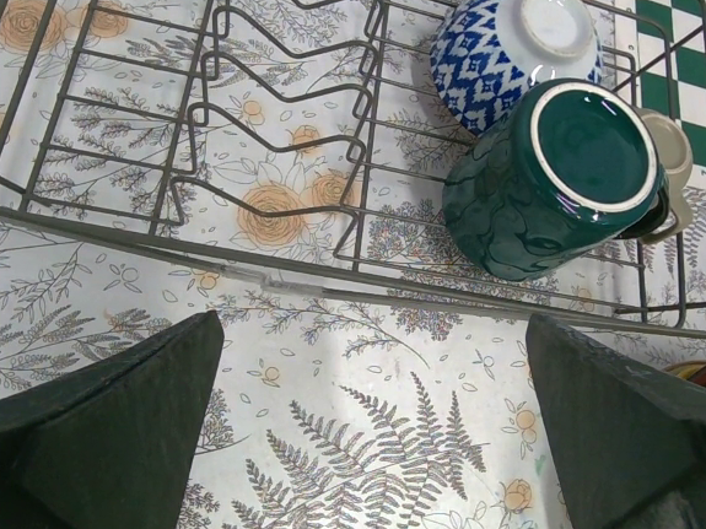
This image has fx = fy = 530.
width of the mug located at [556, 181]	0.078 metres
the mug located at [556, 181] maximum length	0.116 metres
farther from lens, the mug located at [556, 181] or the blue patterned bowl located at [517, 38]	the blue patterned bowl
